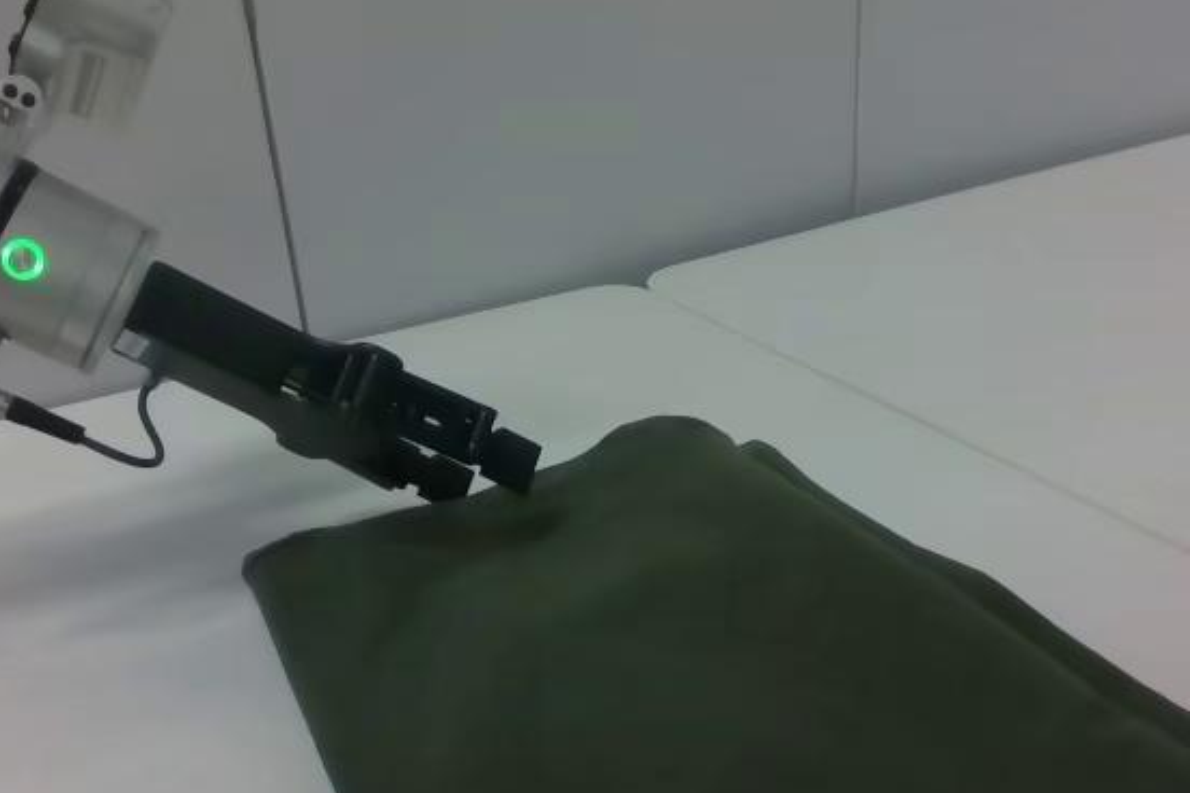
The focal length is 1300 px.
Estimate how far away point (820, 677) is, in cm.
41.8
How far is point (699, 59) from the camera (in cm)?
79.8
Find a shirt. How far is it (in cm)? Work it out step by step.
Pixel: (716, 718)
Edge pixels: (292, 685), (1141, 685)
Size in pixels = 1141 - 292 = 849 px
Actual size ~ 26.7 cm
Distance = focal length * actual size / size in pixels = 1300 * 26.7 / 849 = 40.9 cm
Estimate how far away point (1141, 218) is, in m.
0.818
